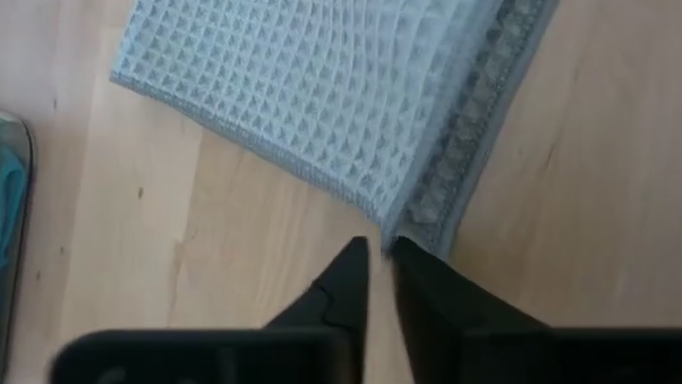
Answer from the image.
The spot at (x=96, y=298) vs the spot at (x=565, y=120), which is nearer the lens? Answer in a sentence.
Checking the spot at (x=96, y=298) against the spot at (x=565, y=120), the one with less depth is the spot at (x=565, y=120).

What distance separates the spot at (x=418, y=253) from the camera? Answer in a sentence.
The spot at (x=418, y=253) has a depth from the camera of 92 mm.

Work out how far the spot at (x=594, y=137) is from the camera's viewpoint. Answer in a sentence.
The spot at (x=594, y=137) has a depth from the camera of 98 mm.

